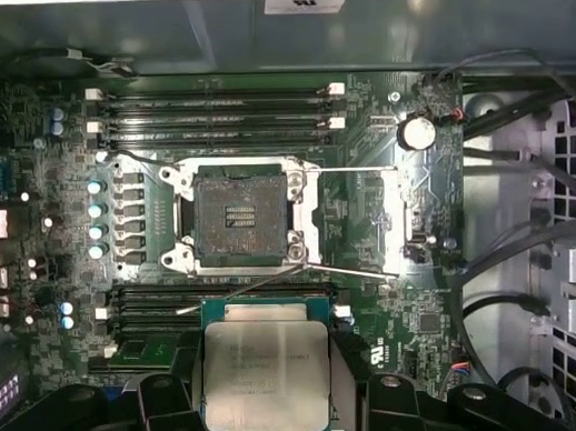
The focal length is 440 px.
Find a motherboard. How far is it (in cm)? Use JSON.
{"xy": [159, 192], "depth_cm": 28.4}
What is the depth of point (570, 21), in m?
0.186
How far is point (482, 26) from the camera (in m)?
0.195
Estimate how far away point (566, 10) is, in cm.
17.1
